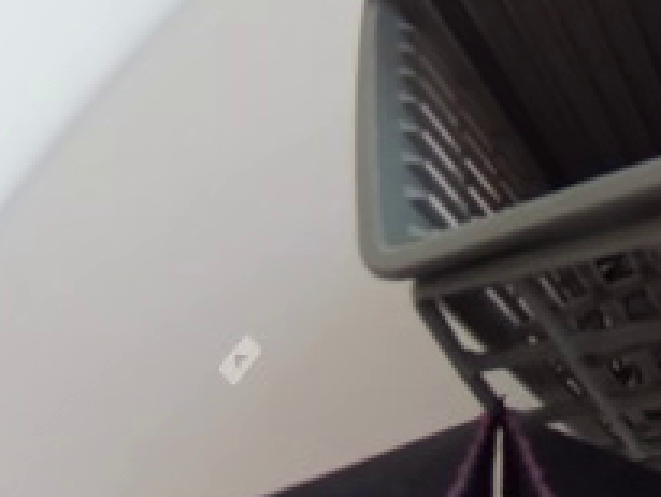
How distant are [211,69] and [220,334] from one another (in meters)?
0.227

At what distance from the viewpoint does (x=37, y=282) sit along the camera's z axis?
44.5 cm

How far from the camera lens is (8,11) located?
0.527 meters

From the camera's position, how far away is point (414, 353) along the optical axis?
23.3 centimetres

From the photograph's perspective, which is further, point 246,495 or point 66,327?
point 66,327

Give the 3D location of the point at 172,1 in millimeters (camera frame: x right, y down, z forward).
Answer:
(-143, -208, 596)

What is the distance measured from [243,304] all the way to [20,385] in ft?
0.572

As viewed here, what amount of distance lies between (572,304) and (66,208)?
0.444 m

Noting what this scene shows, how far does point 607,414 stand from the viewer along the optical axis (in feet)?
0.369

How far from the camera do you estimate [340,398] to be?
241mm

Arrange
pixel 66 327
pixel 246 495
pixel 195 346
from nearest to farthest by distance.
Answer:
pixel 246 495 < pixel 195 346 < pixel 66 327

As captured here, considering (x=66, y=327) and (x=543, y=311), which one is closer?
(x=543, y=311)

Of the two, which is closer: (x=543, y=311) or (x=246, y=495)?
(x=543, y=311)

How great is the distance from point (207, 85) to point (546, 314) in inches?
15.32

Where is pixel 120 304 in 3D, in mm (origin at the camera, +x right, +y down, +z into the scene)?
(-108, 28, 362)

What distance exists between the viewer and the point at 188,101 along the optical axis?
456 mm

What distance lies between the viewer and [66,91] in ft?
1.892

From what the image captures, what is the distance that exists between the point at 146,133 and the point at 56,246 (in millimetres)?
94

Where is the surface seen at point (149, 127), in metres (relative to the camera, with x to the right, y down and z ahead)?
(-0.121, -0.078, 0.471)

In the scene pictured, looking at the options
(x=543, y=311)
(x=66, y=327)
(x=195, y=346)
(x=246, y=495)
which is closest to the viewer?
(x=543, y=311)

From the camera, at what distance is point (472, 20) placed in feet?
0.461

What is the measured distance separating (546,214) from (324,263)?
207mm

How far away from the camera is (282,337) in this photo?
10.82 inches
